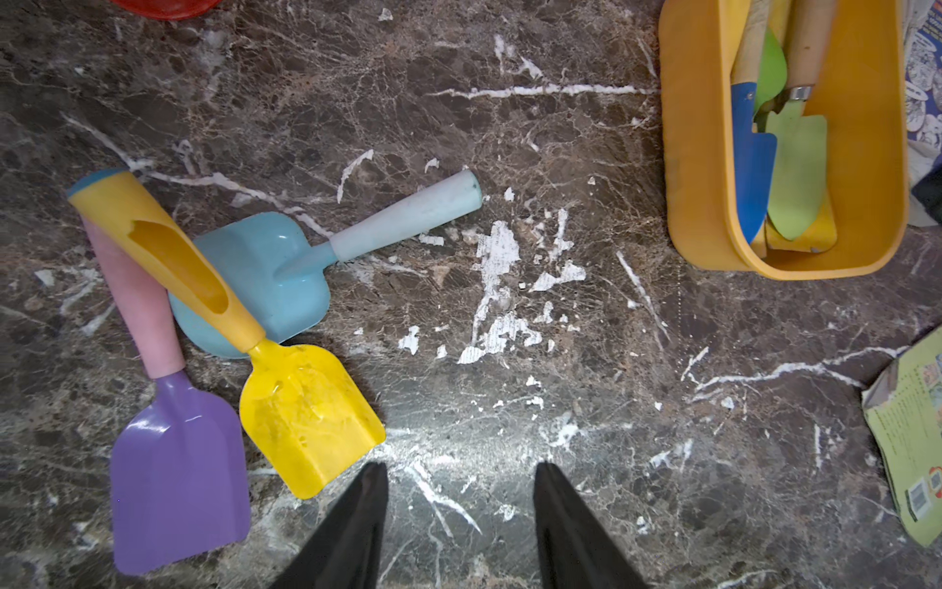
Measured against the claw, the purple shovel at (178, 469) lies left.
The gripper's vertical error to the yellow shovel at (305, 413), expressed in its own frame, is 3 inches down.
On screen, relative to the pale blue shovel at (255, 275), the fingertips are lower.
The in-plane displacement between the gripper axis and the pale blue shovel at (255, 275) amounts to 5 inches left and 0 inches up.
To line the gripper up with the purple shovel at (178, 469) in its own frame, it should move 7 inches left and 3 inches down.
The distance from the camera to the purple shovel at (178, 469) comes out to 8 inches.
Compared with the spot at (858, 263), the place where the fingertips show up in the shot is lower.
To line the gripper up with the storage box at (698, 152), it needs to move 7 inches right.
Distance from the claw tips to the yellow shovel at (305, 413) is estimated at 7 inches.
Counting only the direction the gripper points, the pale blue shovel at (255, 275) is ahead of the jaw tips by 5 inches.
